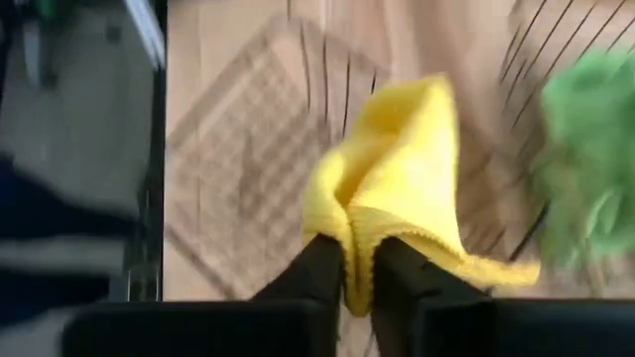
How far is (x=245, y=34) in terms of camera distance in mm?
460

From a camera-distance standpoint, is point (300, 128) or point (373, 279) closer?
point (373, 279)

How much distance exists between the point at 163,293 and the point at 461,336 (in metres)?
0.438

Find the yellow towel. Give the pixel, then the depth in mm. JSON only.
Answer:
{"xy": [359, 233], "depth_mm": 97}

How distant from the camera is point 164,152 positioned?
445 millimetres

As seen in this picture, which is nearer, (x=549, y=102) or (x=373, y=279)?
(x=373, y=279)

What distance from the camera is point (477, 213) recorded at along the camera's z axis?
0.359 meters

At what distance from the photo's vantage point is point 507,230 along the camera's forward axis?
35.0 centimetres

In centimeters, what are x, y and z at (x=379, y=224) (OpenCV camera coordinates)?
(1.7, 1.4, 9.6)

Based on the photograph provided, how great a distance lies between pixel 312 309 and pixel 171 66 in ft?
1.696

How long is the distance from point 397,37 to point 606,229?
1.015 feet

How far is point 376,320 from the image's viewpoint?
85 millimetres

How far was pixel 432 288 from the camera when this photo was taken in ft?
0.205

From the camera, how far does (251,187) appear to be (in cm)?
41.0

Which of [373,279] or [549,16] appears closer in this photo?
[373,279]

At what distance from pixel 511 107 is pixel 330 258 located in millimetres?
391

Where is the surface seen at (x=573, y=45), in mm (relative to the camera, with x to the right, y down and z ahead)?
(303, -162, 385)

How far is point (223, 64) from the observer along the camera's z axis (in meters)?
0.456
